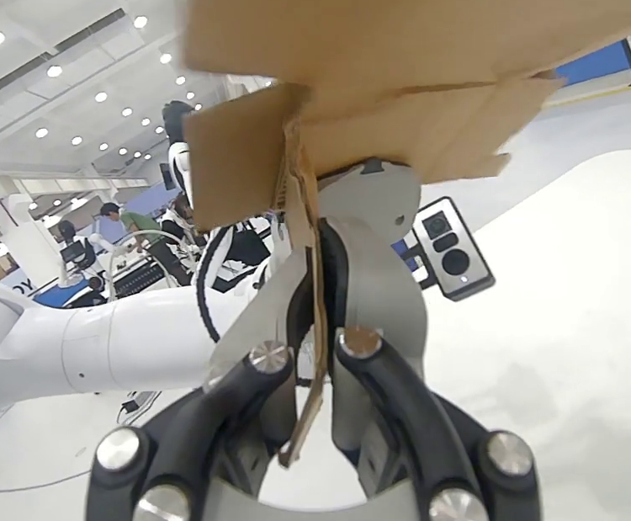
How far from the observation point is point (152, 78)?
6.254 m

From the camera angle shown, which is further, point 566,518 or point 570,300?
point 570,300

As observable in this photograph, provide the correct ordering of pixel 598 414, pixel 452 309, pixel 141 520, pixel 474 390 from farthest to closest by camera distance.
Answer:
pixel 452 309, pixel 474 390, pixel 598 414, pixel 141 520

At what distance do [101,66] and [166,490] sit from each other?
7.200m

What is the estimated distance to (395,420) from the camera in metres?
0.075

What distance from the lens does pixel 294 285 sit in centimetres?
11.1

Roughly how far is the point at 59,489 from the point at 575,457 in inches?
105.67

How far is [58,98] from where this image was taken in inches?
224.51

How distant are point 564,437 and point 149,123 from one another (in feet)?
23.087

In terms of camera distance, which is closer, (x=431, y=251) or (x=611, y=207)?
(x=431, y=251)

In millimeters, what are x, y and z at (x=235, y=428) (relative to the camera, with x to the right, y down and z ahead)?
(-14, 31, 76)

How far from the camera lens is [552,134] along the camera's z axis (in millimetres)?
3284

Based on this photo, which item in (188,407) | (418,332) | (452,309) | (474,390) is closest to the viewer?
(188,407)

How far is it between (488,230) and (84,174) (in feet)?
22.618

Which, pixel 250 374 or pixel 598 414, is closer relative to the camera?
pixel 250 374

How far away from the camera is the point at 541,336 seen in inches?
15.65

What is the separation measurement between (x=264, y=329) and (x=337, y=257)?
2.9 cm

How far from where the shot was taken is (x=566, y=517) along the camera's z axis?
0.250m

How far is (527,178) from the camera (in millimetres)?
2716

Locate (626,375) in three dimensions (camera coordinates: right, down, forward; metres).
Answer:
(0.240, 0.088, 0.313)

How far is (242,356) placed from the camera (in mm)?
91

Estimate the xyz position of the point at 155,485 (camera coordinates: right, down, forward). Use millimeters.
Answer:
(-25, 35, 63)

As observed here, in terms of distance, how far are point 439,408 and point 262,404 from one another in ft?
0.109
